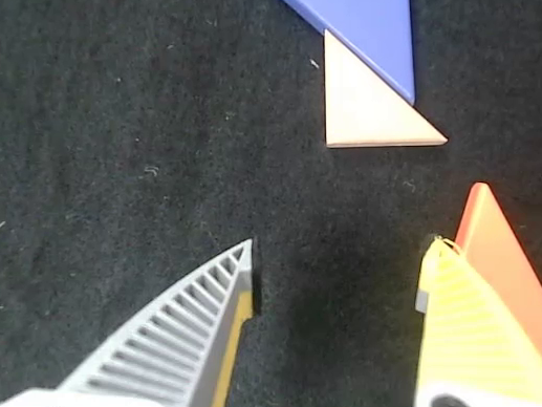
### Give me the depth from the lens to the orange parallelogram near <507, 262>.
around 13.2 cm

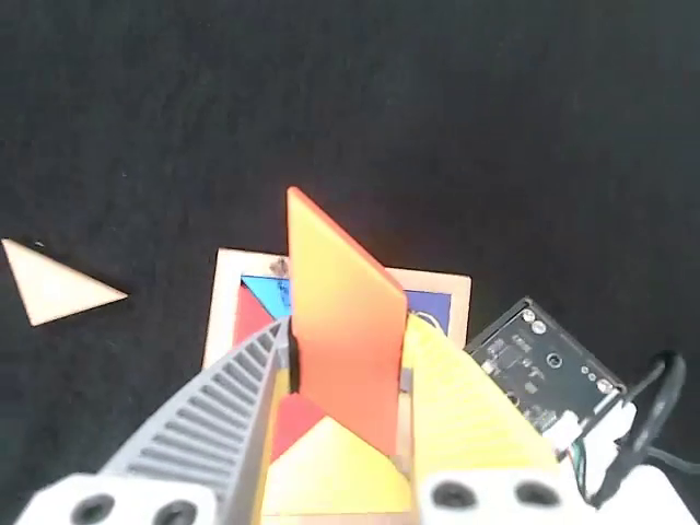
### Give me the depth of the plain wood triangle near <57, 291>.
around 19.9 cm

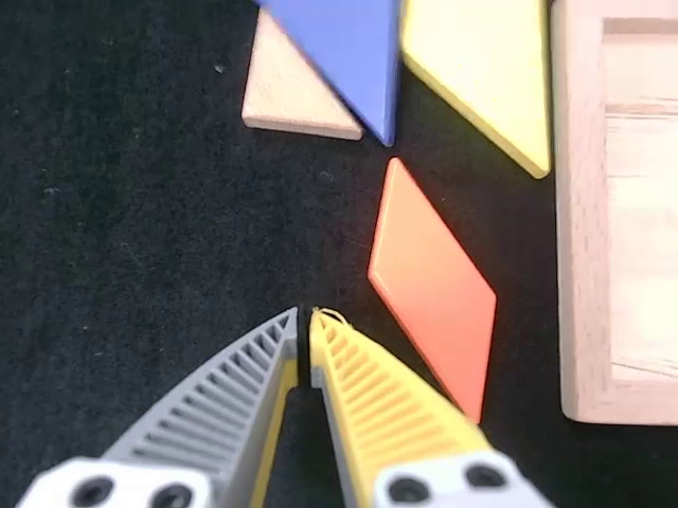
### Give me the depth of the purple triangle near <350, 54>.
around 14.0 cm

